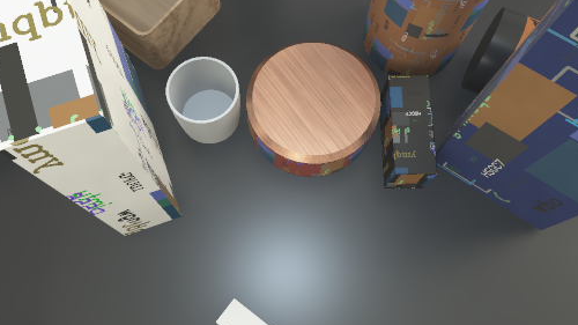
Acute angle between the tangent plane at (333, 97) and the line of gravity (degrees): 90 deg
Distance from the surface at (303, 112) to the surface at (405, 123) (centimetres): 6.3 centimeters
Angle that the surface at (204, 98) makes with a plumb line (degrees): 90 deg
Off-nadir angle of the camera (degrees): 19 deg
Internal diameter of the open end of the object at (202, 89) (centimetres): 4.2 centimeters
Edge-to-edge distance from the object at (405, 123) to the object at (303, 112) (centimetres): 0.5 centimeters
